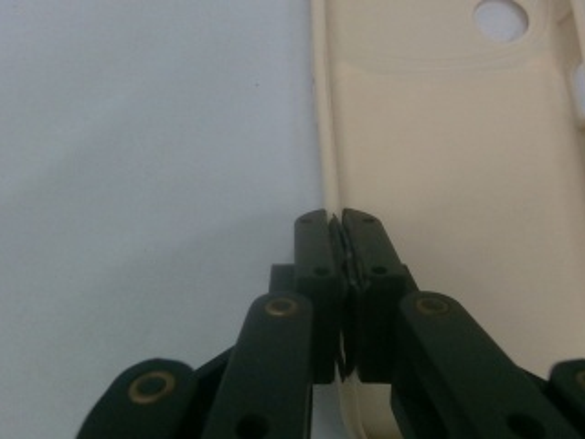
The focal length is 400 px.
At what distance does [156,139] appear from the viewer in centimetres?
12.0

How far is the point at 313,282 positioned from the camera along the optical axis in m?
0.077

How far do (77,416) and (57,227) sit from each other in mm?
52

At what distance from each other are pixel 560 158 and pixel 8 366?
16.2 cm

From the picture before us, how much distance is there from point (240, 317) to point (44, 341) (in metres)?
0.053

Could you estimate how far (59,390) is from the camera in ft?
0.347

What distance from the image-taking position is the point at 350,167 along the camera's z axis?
10.5cm

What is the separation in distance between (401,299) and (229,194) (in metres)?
0.062

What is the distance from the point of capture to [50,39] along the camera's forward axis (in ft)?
0.409

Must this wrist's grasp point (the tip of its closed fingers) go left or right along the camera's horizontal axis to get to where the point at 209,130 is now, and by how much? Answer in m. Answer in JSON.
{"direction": "left", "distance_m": 0.036}

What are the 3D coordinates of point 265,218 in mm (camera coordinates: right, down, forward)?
(-8, 0, 116)

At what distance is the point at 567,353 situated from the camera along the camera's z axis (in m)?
0.097

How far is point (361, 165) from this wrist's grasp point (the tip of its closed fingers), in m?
0.024

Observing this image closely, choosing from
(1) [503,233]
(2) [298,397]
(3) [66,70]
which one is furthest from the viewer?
(3) [66,70]

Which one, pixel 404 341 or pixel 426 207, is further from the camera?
pixel 426 207

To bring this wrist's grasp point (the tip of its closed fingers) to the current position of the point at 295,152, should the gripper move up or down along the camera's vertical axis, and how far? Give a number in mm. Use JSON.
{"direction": "up", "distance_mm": 28}

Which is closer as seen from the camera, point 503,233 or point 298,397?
point 298,397

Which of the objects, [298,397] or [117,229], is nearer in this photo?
[298,397]

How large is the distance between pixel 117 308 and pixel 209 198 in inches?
1.56

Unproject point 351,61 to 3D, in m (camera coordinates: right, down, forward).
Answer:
(0.017, -0.046, 0.114)

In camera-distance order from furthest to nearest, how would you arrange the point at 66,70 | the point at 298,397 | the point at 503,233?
the point at 66,70 > the point at 503,233 > the point at 298,397

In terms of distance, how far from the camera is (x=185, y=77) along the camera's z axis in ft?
0.406

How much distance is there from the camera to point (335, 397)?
90 millimetres

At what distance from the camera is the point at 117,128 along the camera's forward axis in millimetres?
120

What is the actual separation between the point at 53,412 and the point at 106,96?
9.1 centimetres

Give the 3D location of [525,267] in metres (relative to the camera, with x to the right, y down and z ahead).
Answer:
(0.059, 0.012, 0.100)

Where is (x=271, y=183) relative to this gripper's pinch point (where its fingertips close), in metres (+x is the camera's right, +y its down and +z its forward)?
(-0.017, -0.018, 0.005)
